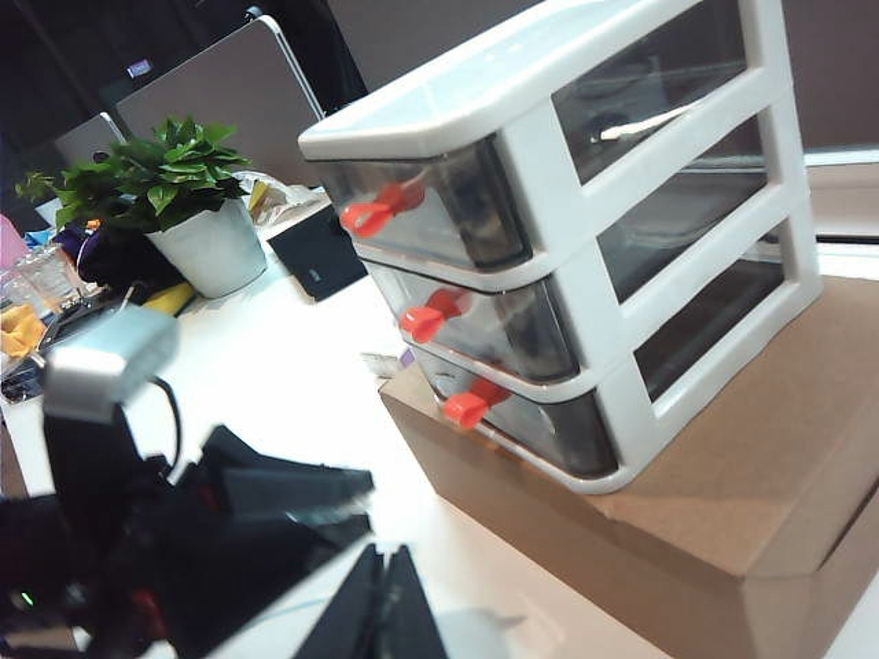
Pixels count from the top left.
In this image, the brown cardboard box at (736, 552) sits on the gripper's right.
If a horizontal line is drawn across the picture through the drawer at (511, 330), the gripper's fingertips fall below it.
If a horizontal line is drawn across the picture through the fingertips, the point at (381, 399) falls above it.
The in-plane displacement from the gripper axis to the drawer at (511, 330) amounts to 2.9 cm right and 3.7 cm down.
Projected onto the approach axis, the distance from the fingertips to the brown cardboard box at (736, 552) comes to 7.6 cm.
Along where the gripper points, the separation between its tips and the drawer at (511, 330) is 13.0 cm.
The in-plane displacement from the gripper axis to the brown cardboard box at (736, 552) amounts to 10.2 cm right and 8.8 cm down.
